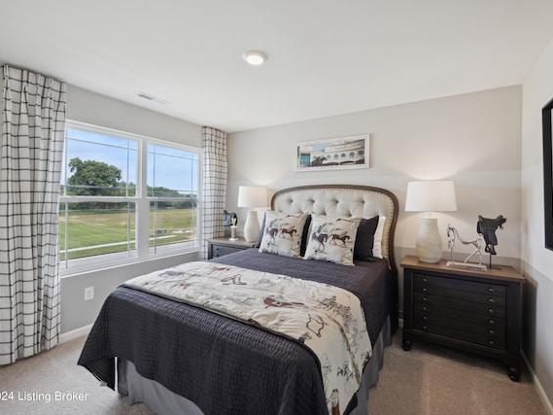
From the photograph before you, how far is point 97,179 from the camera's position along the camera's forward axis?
9.25 feet

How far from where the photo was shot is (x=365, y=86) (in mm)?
2325

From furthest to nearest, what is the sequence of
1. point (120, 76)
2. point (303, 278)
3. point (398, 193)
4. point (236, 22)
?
point (398, 193) > point (120, 76) > point (303, 278) > point (236, 22)

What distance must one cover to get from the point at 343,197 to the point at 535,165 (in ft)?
5.26

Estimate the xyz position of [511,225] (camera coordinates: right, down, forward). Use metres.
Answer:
(2.08, 0.16, 2.21)

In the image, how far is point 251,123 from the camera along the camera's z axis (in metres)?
3.59

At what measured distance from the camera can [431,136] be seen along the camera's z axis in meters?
2.56

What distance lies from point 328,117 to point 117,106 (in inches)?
92.1

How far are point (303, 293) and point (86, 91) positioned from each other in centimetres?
277

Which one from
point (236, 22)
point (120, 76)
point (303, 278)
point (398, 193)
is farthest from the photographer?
point (398, 193)

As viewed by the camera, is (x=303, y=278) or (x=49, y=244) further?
(x=49, y=244)

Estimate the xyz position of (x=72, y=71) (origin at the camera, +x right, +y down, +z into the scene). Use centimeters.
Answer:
(-166, -112, 224)

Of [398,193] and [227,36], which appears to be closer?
[227,36]

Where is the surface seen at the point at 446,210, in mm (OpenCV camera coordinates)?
(1419, 24, 2111)

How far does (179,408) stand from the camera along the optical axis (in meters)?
1.44

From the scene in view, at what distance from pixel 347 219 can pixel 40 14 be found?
8.19 feet

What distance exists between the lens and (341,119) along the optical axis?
309 cm

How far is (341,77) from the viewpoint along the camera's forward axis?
2.19 meters

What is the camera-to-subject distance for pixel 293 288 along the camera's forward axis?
5.40 feet

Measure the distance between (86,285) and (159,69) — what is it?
84.0 inches

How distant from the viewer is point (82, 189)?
107 inches

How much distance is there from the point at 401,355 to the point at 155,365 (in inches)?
75.0

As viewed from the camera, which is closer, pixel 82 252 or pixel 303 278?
pixel 303 278
